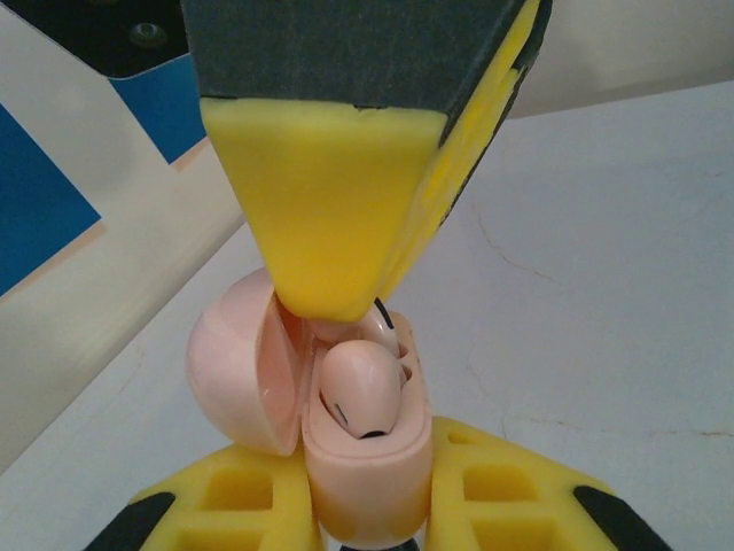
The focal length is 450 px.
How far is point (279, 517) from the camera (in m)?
0.062
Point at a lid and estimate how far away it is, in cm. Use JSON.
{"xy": [248, 358], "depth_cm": 6.8}
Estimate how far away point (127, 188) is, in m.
0.595
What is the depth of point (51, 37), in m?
0.115
